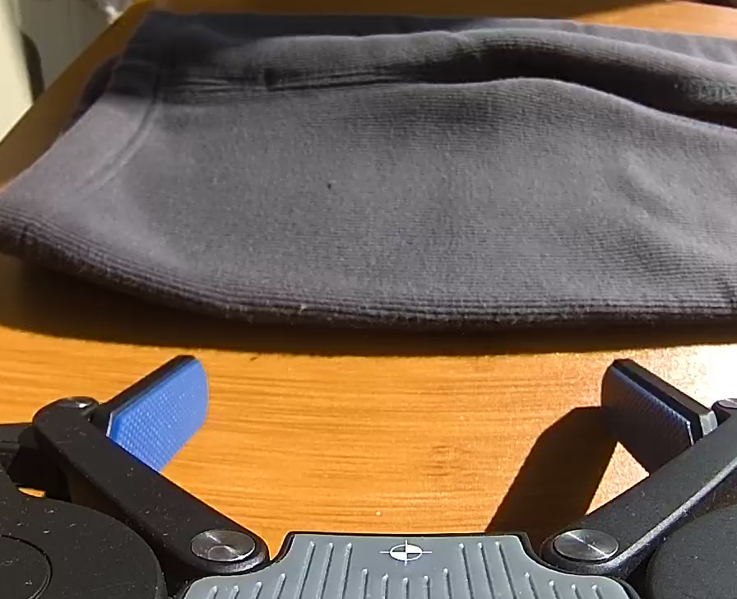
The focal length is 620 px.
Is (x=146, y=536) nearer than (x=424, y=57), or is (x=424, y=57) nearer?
(x=146, y=536)

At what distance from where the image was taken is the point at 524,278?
177mm

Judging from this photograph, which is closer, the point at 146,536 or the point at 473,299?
the point at 146,536

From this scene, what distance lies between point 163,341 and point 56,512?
10.9cm

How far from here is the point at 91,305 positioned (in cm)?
18.3

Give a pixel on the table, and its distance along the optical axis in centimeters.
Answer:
(362, 415), 15.6 centimeters

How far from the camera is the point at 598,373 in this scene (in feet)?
0.53

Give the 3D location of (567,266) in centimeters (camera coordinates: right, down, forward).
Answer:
(6.0, -0.9, 17.9)

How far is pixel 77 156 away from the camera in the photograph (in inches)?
8.18

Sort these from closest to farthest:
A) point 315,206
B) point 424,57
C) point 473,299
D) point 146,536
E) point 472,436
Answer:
point 146,536
point 472,436
point 473,299
point 315,206
point 424,57

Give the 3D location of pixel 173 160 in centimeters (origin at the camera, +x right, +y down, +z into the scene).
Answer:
(-7.6, -5.2, 22.5)

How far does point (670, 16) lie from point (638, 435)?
1.144 ft

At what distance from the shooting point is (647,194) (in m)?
0.20

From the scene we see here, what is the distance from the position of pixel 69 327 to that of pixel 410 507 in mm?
116

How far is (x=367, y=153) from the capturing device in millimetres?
224

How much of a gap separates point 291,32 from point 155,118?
0.279 ft

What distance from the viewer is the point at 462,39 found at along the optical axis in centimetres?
23.5

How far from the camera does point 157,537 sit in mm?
67
